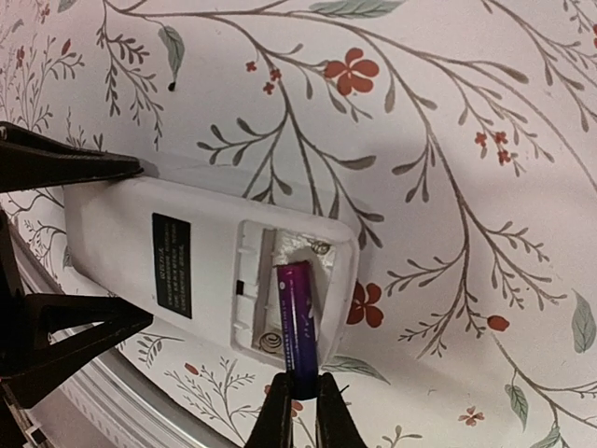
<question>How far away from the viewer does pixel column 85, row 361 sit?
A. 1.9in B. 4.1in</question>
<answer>B</answer>
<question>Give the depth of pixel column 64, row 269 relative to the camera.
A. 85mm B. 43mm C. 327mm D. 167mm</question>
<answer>D</answer>
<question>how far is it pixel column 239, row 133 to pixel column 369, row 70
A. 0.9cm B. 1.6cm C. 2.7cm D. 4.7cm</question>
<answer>D</answer>
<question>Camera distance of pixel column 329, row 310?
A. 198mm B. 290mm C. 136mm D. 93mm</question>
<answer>D</answer>
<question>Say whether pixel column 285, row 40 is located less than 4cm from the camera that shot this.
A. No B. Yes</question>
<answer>A</answer>
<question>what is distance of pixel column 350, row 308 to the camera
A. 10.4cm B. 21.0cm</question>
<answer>A</answer>
